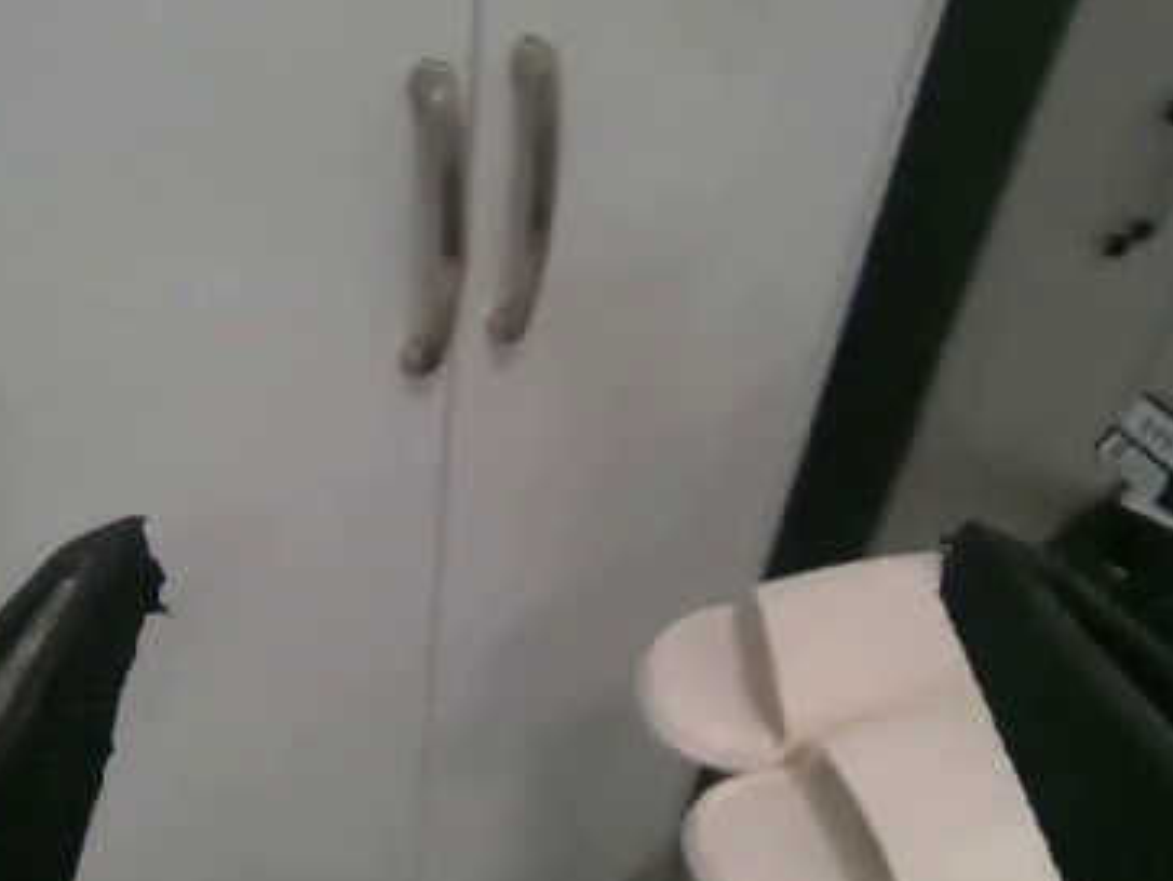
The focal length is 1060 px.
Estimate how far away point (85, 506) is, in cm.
22.2
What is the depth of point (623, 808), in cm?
55.3
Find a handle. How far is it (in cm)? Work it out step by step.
Pixel: (432, 82)
Edge pixels: (430, 374), (441, 64)
Span in the image = sqrt((441 - 430)**2 + (374 - 64)**2) = 310 px
Real span ~ 7.4 cm
Depth = focal length * real span / span in the image = 1060 * 7.4 / 310 = 25.3 cm
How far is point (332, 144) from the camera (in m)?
0.227
